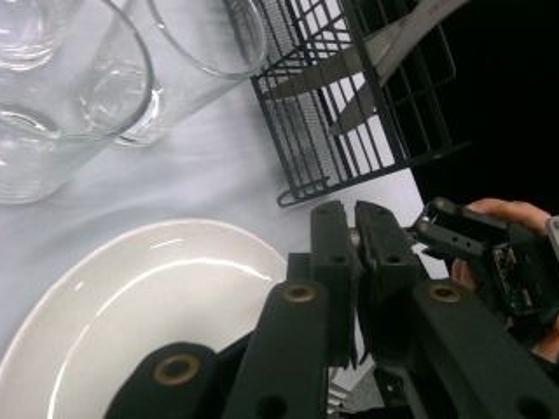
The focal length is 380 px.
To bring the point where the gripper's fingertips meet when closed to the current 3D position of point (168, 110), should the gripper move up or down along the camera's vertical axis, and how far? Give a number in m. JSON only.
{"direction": "up", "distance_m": 0.060}

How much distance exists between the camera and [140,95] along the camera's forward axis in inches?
5.87

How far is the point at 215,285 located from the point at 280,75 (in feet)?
0.551

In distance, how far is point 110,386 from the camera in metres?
0.212

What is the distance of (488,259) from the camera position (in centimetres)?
25.0

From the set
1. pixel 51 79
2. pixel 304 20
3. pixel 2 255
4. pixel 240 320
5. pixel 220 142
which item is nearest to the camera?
pixel 2 255

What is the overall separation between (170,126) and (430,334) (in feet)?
0.670

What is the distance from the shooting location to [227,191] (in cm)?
30.1

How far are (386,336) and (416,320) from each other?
0.042ft

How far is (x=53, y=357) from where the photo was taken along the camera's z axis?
0.629 feet

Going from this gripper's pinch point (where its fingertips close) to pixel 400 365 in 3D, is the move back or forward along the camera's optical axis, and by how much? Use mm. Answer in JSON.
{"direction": "back", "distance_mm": 32}

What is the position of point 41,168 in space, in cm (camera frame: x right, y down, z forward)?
(-9.3, -1.6, 15.5)

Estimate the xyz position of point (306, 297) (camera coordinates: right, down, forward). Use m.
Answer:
(0.005, 0.017, 0.071)

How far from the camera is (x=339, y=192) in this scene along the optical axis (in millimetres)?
393

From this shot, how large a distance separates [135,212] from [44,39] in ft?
0.342

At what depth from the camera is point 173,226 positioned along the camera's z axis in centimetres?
24.0

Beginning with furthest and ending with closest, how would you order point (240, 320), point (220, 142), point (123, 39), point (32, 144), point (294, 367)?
1. point (220, 142)
2. point (240, 320)
3. point (123, 39)
4. point (32, 144)
5. point (294, 367)

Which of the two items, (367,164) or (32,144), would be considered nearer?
(32,144)

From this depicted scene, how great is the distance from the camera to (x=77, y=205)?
22.9 centimetres

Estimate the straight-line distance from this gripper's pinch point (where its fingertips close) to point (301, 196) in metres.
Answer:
0.216

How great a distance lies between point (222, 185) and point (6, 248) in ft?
0.460

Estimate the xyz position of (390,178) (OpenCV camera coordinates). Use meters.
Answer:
(0.140, -0.038, 0.466)

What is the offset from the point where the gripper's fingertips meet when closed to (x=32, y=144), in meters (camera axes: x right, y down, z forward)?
(-0.098, -0.029, 0.015)

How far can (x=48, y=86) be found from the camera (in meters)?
0.228

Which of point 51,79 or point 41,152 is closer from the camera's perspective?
point 41,152

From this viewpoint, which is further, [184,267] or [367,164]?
[367,164]

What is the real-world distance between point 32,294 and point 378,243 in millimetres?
195
